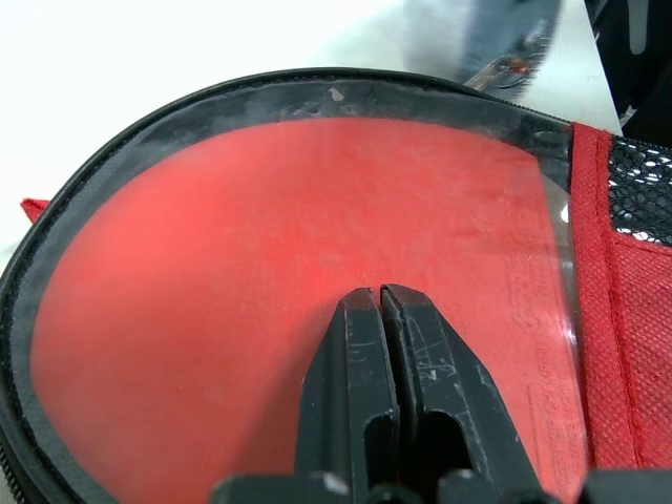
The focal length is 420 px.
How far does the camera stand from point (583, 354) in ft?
0.315

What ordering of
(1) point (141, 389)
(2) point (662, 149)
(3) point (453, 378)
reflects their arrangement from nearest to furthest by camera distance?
1. (3) point (453, 378)
2. (1) point (141, 389)
3. (2) point (662, 149)

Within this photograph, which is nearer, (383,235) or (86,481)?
(86,481)

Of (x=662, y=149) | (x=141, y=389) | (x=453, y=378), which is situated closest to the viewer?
(x=453, y=378)

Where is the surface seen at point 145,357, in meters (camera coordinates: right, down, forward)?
(-0.046, 0.025, 0.098)

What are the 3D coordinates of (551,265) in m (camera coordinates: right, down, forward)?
(0.059, 0.003, 0.113)

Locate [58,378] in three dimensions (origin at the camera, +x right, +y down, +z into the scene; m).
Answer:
(-0.065, 0.029, 0.095)

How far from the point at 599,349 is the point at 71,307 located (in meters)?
0.132

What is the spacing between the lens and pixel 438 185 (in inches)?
5.25

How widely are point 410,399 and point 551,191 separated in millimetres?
95

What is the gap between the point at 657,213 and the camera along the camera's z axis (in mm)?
119

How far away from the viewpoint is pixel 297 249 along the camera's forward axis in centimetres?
11.8

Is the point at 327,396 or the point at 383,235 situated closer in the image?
the point at 327,396

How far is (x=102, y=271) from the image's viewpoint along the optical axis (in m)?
0.113

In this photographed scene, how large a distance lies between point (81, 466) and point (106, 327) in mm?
33

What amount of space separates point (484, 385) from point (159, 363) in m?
0.074

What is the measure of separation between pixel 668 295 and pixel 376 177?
0.283 ft

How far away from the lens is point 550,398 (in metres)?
0.092

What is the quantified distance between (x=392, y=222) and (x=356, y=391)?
0.071 meters

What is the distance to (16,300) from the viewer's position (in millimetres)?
103

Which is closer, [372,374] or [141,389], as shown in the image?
[372,374]

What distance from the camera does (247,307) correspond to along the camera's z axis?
0.351 feet

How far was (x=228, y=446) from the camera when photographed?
0.288 ft
